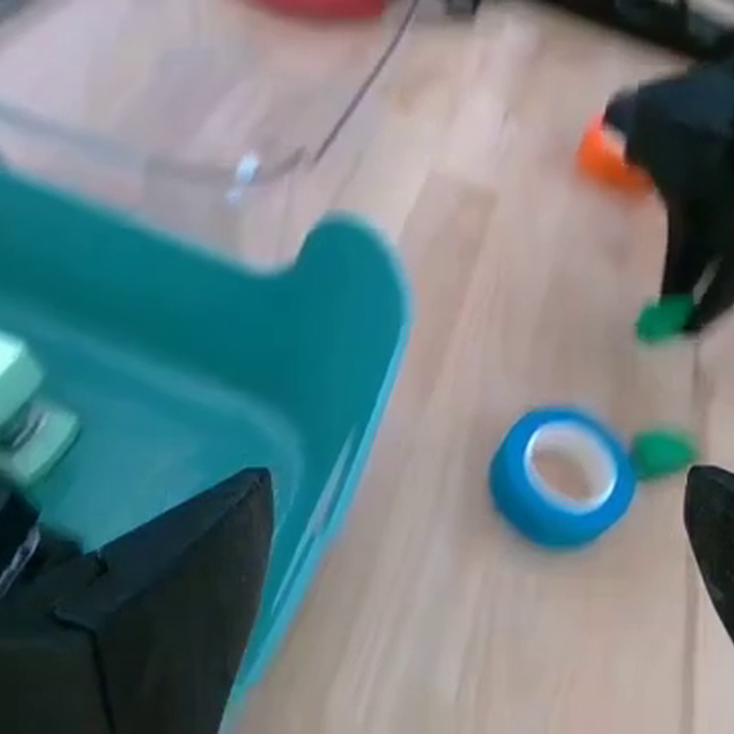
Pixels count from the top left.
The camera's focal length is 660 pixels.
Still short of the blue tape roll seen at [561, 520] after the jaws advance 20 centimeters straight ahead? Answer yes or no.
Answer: no
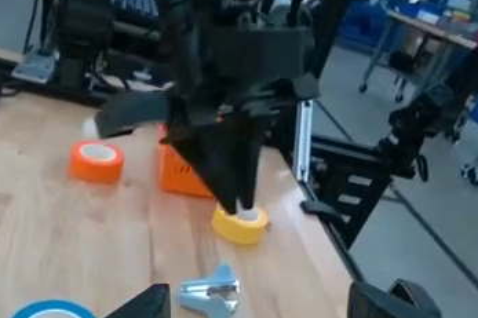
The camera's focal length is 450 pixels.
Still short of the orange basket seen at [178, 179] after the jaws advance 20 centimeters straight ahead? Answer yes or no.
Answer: yes
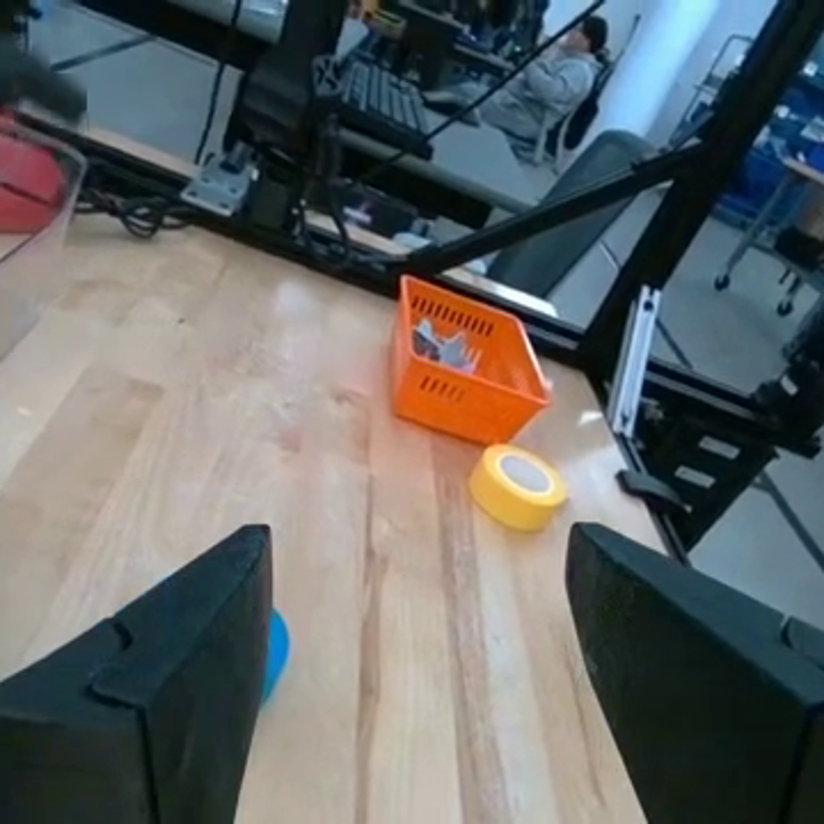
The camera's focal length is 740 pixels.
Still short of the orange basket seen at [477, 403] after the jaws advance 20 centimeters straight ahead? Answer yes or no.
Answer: yes
